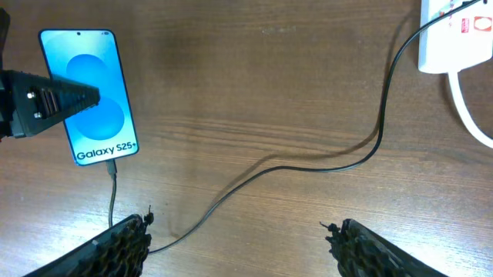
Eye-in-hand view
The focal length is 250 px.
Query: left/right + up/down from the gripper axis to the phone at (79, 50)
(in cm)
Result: 19.1 cm left and 4.4 cm up.
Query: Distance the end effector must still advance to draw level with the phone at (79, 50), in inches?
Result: 9.0 in.
